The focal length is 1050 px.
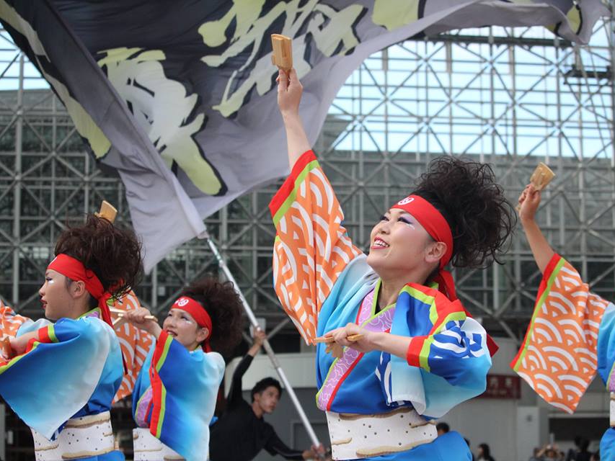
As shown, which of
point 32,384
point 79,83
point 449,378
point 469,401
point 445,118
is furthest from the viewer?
point 445,118

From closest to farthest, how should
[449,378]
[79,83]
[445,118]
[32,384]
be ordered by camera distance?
[449,378] → [32,384] → [79,83] → [445,118]

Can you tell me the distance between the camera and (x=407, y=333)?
9.08 ft

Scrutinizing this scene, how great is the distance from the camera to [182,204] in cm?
664

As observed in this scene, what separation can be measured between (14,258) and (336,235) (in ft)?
52.2

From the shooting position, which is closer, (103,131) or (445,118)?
(103,131)

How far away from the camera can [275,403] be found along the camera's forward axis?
246 inches

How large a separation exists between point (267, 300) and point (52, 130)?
489cm

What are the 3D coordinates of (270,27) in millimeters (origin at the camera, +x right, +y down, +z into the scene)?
(-256, -1391, 7184)

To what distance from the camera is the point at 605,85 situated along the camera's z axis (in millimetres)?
20092

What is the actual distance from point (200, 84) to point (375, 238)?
4330 millimetres

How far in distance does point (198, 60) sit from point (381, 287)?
4397 mm

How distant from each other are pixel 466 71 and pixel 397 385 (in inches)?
706

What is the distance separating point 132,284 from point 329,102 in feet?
10.6

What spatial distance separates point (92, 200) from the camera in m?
18.8

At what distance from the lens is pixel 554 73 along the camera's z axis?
20.3 meters

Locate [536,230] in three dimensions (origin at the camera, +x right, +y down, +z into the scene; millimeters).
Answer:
(1130, -2, 5184)

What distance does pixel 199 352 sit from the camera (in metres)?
5.26

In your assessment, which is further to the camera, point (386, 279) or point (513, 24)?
point (513, 24)

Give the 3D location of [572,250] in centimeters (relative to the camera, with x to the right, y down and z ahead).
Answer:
(508, 38, 2011)

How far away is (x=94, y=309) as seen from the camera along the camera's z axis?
157 inches

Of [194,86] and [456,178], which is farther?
[194,86]

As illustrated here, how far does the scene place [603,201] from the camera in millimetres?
20342
